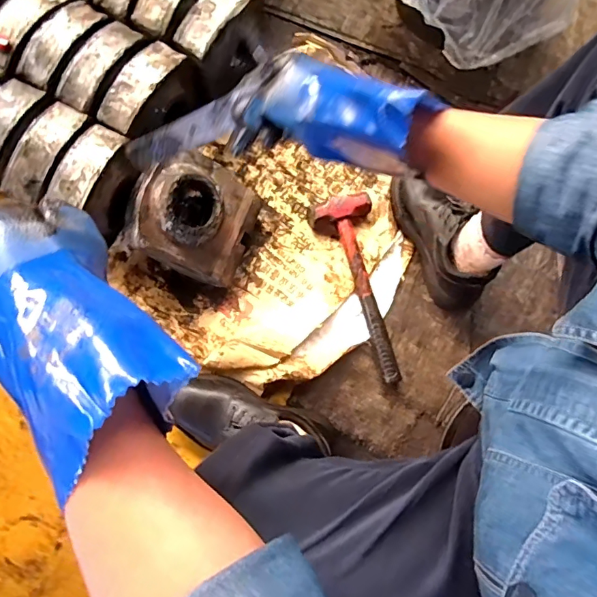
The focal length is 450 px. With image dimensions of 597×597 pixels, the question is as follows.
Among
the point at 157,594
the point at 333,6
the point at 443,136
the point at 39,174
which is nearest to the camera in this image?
the point at 157,594

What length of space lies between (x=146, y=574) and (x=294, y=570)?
7.2cm

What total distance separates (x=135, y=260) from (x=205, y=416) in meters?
0.272

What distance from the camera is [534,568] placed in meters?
0.234

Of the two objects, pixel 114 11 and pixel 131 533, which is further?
pixel 114 11

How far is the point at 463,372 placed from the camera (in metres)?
0.459

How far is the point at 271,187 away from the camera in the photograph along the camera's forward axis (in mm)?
766

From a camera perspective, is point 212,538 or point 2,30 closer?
point 212,538

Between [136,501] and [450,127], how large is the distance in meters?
0.346

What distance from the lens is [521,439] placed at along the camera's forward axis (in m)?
0.301

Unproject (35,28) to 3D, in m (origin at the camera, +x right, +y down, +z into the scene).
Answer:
(-0.380, -0.390, 0.593)

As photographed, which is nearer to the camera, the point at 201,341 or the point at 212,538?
the point at 212,538

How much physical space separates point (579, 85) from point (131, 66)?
554 mm

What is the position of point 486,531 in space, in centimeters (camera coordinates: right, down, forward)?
(10.7, 13.4, 27.9)

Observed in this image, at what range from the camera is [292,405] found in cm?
72.6

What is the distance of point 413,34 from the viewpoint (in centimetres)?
82.8

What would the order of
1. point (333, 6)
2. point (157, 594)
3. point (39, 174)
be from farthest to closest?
point (333, 6) > point (39, 174) > point (157, 594)

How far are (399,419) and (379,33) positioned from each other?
0.697 meters

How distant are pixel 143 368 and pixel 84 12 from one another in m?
0.671

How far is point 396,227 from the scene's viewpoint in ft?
2.534

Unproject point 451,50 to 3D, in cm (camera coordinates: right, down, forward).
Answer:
(25.4, -41.8, 74.9)

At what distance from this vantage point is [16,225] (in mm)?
254

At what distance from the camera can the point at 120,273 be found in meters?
0.695
